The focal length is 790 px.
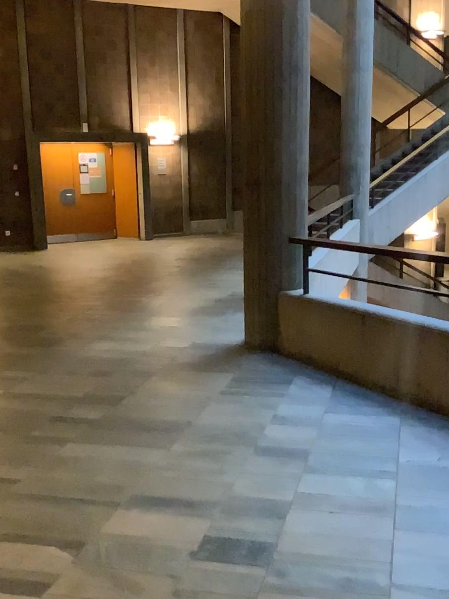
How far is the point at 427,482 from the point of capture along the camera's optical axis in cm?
374

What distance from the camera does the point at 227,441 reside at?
4.38 m

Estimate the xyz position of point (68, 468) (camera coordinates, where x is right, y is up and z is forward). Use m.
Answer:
(-0.81, -0.87, 4.01)

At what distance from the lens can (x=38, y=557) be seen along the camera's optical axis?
10.1 ft

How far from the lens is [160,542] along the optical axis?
10.5 feet

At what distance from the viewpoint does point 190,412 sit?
489 cm

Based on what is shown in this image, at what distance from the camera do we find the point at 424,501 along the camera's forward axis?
3526 mm

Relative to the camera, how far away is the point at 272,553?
3.08 meters

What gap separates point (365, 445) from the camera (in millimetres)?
4261

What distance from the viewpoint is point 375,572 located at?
291 centimetres
